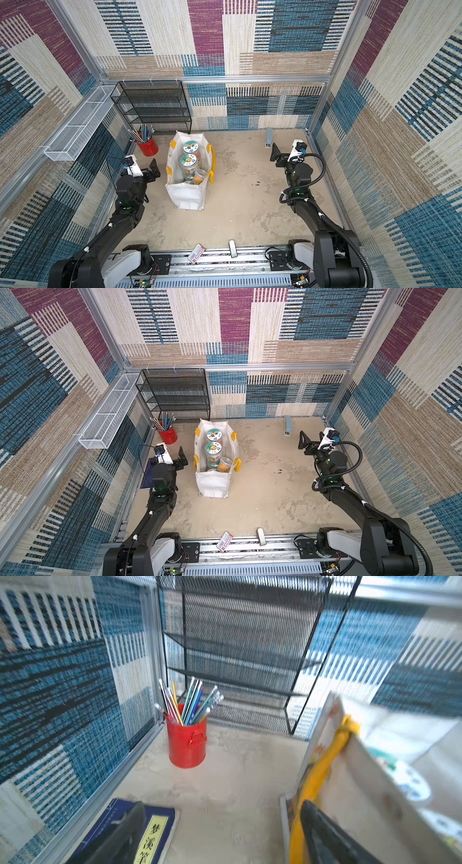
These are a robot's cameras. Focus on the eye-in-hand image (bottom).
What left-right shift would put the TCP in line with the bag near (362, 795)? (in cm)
Right 11.3 cm
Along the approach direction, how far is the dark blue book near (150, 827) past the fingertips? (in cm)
Around 9.6 cm
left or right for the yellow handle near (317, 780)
Right
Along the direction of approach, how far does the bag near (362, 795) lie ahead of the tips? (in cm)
Around 2.7 cm
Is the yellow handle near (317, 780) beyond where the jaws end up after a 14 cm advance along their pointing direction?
Nope
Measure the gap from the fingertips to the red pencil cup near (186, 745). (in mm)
Around 270 mm
